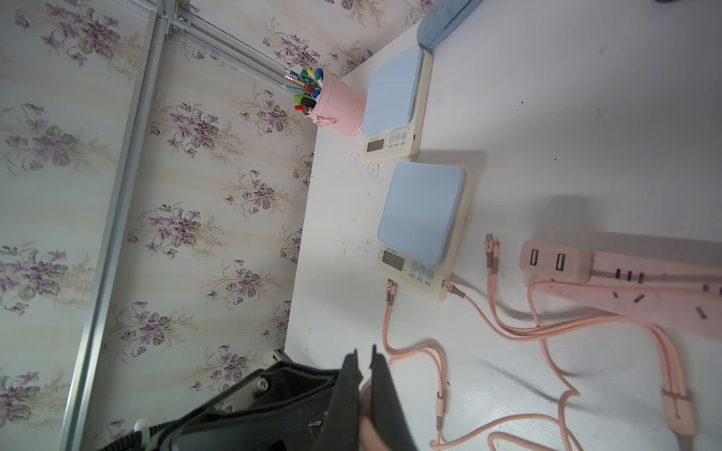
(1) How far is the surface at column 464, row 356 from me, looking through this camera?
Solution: 0.31 m.
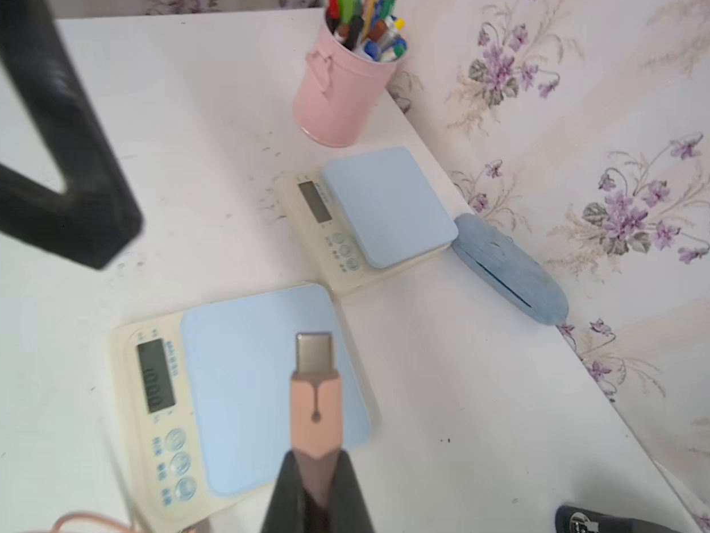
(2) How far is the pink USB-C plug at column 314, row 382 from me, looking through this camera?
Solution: 0.08 m.
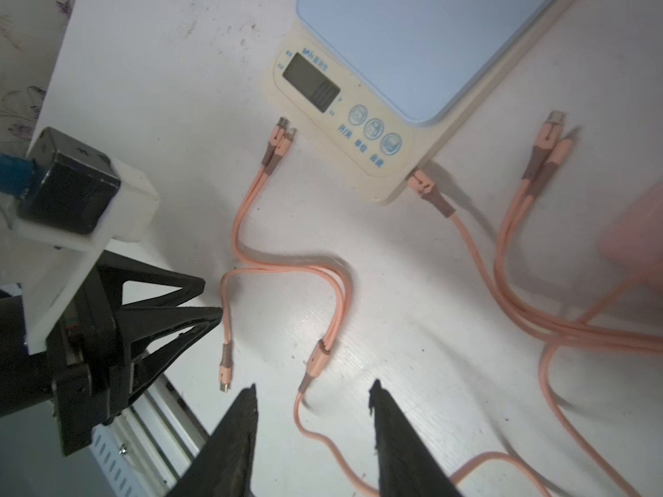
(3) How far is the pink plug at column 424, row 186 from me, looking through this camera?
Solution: 0.17 m.
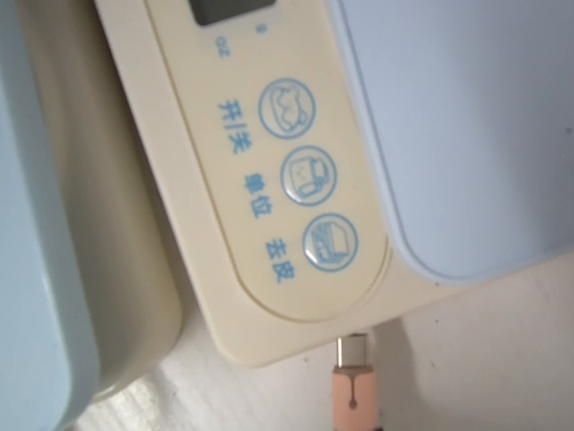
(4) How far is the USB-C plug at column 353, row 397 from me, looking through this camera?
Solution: 0.08 m.
